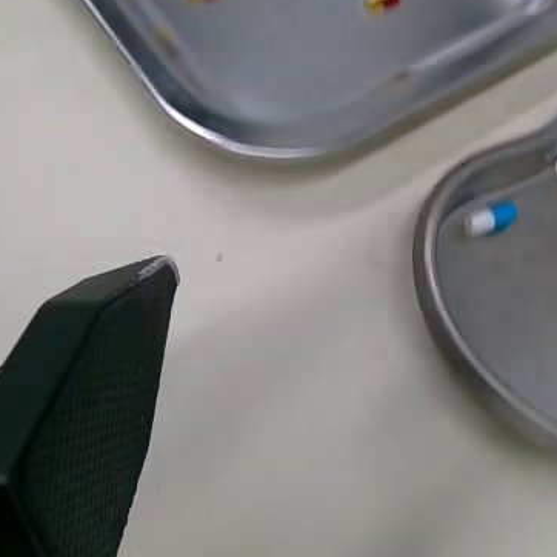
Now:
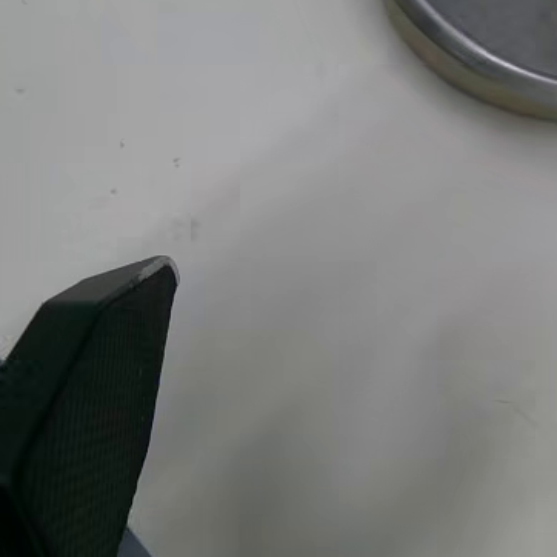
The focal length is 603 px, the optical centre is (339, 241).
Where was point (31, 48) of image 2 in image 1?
hidden
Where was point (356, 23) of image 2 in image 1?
[391, 328]
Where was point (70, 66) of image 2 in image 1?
hidden
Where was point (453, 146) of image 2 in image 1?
[480, 474]
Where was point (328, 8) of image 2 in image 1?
[366, 309]
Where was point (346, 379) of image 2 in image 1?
out of view
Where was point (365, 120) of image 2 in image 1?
[393, 437]
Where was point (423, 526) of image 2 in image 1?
out of view
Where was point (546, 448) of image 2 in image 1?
out of view
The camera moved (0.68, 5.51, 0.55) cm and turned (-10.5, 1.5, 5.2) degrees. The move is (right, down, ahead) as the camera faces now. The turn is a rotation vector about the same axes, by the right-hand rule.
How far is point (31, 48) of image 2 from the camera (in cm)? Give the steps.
Match in image 1: hidden, so can't triangulate
Depth by eye ≈ 16.5 cm
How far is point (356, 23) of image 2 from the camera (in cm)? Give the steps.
Match in image 1: (391, 328)
Lens distortion: small
Without the rotation = (391, 328) rotated by (10.5, -1.5, -5.2) degrees = (377, 213)
Parallax in y = 213 - 23 = 190 px
Pixels from centre = 213 - 241 = -28 px
Depth = (focal length * move down - pixels from centre * move ahead) / parallax = (603 * 5.51 - (-28) * 0.55) / 190 = (3322.53 - (-15.4)) / 190 = 3337.93 / 190 = 17.6 cm
